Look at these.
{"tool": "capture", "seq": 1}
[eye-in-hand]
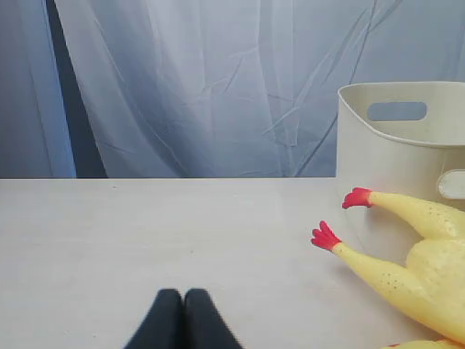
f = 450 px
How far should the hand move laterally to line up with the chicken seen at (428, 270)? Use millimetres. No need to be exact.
Right 181 mm.
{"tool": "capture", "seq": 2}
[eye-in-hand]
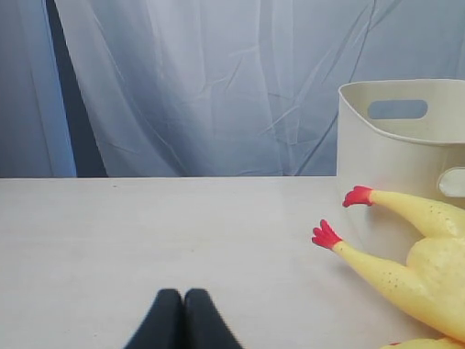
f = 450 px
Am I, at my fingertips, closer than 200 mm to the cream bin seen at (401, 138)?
No.
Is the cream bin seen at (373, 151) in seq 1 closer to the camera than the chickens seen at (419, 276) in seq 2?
No.
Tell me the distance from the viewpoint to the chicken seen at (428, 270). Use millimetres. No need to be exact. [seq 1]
Around 335 mm.
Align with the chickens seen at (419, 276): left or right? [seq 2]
Right.
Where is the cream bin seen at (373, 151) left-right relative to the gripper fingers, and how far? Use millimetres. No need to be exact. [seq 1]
Right 183 mm.
